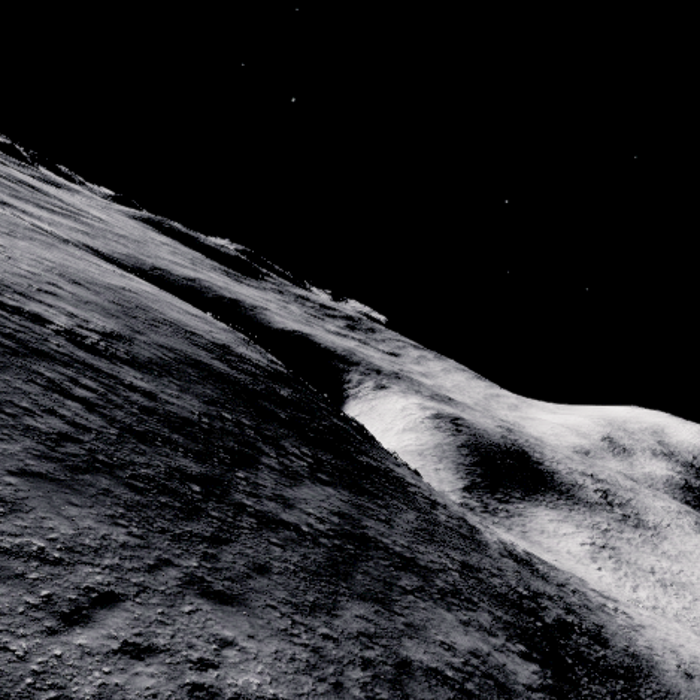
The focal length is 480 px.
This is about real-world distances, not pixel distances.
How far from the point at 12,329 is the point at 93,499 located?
7.97 metres

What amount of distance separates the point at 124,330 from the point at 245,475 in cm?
972

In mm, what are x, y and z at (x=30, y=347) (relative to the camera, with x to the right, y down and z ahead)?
(-9090, -66, 14801)

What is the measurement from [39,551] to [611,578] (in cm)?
6674

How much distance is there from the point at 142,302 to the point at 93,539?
2109 cm

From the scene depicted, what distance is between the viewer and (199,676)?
24.9 ft

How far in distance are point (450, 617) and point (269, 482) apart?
749 centimetres

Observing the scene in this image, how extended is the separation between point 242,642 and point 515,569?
21855mm

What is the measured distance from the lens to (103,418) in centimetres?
1344

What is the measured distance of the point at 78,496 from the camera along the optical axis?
993cm

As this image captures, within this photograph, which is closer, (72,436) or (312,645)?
(312,645)

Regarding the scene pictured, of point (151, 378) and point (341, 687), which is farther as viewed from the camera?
point (151, 378)

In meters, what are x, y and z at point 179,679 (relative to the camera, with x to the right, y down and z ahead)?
(-2.46, 4.88, 7.35)

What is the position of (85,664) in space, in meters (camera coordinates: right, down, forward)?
(-3.45, 4.19, 6.74)

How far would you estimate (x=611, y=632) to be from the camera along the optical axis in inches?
999

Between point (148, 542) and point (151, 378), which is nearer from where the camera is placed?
point (148, 542)

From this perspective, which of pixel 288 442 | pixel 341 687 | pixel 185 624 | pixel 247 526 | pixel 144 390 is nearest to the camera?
pixel 185 624

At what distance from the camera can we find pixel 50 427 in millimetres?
11567

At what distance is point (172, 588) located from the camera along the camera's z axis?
29.8ft

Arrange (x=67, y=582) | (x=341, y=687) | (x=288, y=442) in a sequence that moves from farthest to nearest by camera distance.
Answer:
(x=288, y=442) → (x=341, y=687) → (x=67, y=582)

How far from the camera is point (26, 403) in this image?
39.1 feet

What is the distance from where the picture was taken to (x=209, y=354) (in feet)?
84.3

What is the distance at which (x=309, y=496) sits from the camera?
56.9ft
